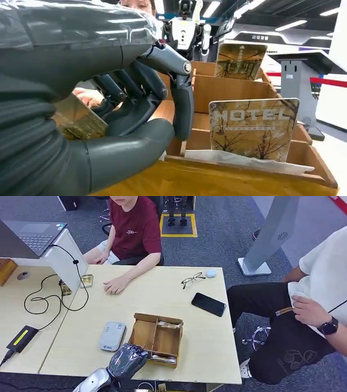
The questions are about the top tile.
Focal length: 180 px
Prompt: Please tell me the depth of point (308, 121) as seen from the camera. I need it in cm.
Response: 132.6

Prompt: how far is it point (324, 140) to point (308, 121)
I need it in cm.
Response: 120.3

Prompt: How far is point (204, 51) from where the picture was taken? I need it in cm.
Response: 214.2

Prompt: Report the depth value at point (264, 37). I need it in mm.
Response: 5560

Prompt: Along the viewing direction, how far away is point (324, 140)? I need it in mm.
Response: 358

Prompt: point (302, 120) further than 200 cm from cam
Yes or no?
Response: no

